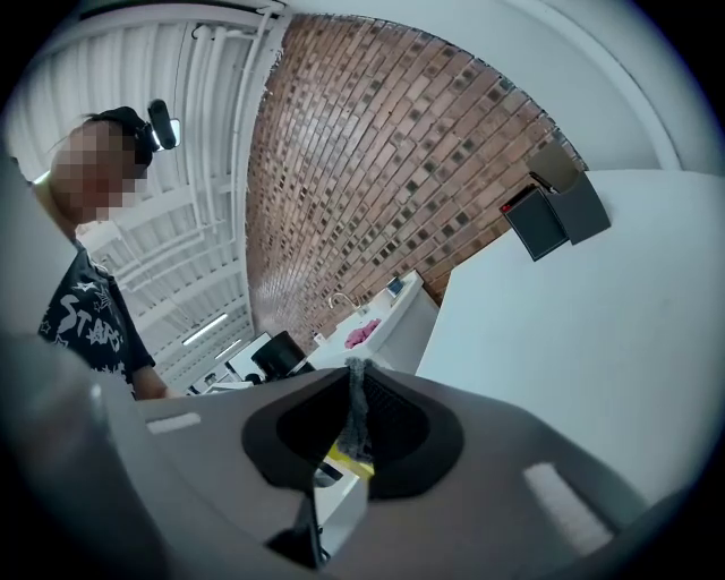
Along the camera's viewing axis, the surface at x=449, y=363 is 25 cm out.
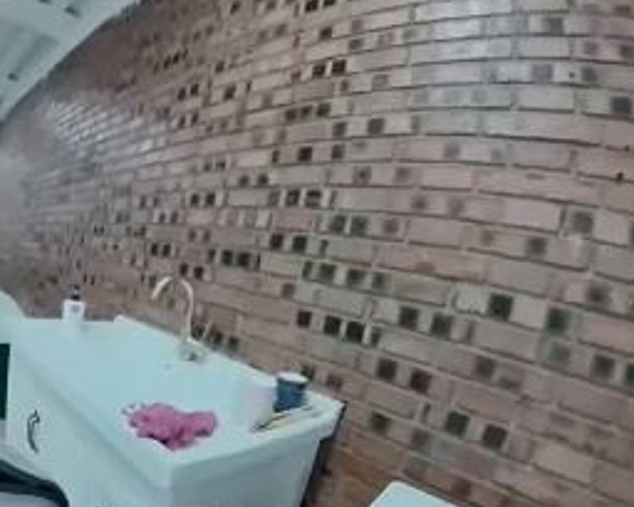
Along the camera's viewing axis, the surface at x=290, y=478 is 73 cm out.
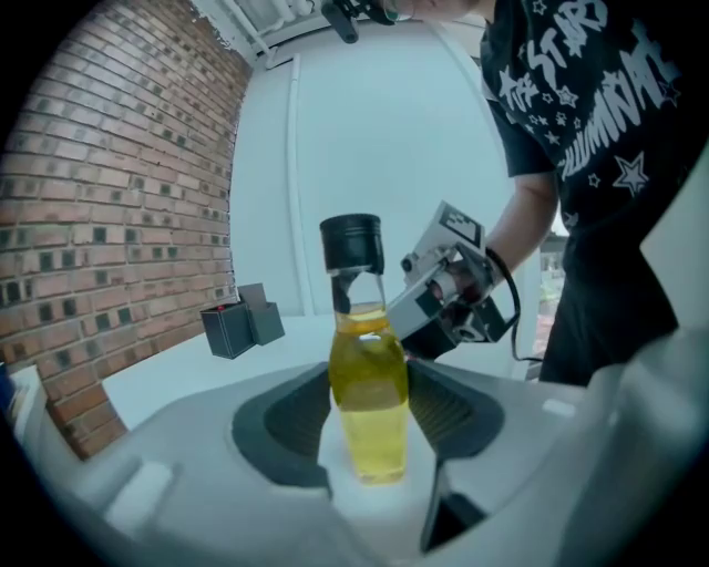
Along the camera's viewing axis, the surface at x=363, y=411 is 8 cm out.
